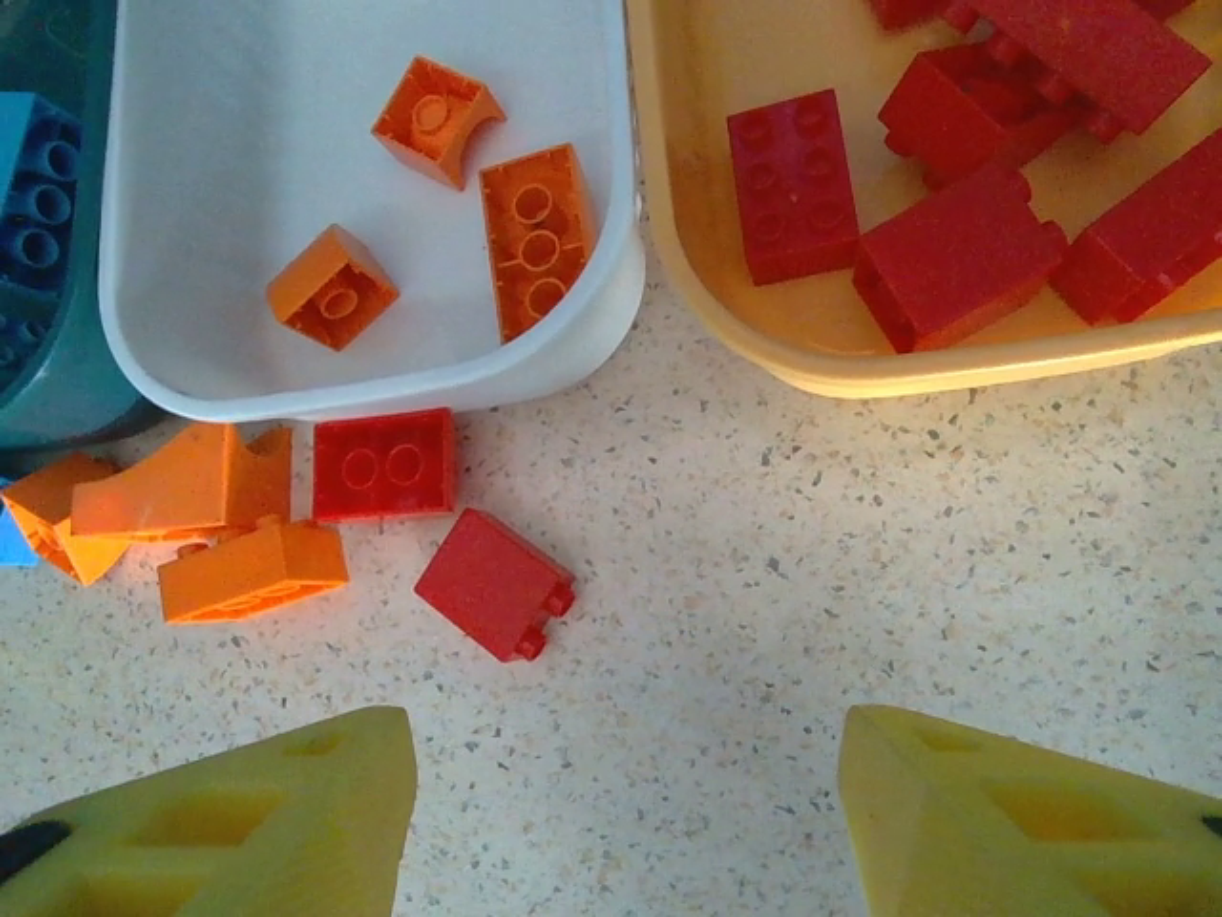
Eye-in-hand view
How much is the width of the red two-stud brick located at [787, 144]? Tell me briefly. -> About 3.1 cm across.
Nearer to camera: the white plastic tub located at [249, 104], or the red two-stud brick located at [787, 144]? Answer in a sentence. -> Pretty sure it's the red two-stud brick.
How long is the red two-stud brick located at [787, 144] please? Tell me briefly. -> Estimated 5.0 cm.
